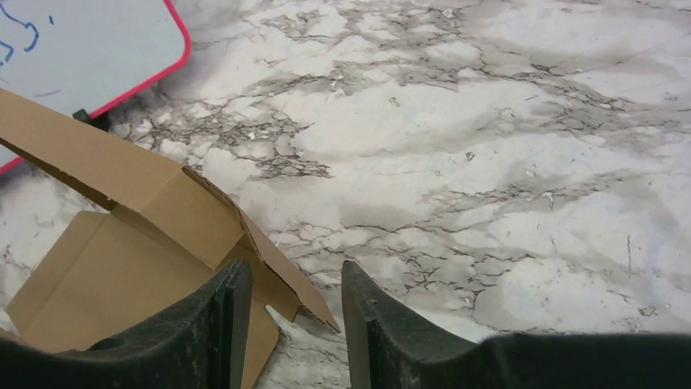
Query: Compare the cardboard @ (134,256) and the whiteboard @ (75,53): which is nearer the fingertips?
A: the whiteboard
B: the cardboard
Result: B
